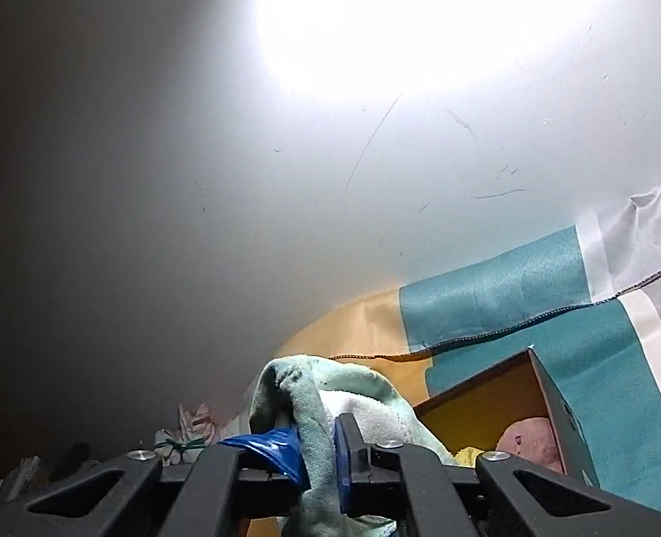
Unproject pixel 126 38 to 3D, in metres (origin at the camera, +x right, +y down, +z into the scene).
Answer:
(-0.254, -0.294, 0.528)

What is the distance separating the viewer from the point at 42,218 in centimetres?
73.4

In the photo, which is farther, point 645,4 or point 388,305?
point 388,305

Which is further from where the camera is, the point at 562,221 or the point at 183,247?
the point at 183,247

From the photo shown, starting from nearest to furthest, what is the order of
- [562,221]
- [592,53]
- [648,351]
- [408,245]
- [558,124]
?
[648,351] → [592,53] → [558,124] → [562,221] → [408,245]

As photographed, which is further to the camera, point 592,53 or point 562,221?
point 562,221

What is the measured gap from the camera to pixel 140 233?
695 millimetres

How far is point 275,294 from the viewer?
0.690 metres

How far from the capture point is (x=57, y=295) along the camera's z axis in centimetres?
83.1

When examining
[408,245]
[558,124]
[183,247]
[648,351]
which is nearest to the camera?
[648,351]

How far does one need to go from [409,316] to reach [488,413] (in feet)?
0.740

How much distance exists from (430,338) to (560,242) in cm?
19.3

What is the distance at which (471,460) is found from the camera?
15.29 inches

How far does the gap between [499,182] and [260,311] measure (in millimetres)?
389

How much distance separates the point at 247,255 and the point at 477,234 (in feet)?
1.012

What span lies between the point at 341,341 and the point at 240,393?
0.297m

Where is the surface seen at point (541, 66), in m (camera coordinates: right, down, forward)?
(0.217, -0.212, 0.441)

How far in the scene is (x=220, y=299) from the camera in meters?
0.725

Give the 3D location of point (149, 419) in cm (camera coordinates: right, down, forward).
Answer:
(-39.3, 32.3, 96.8)

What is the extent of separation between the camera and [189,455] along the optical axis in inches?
33.18

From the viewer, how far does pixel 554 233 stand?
1.696 feet

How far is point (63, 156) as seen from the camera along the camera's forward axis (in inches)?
25.62

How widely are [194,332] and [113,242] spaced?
20.0 cm
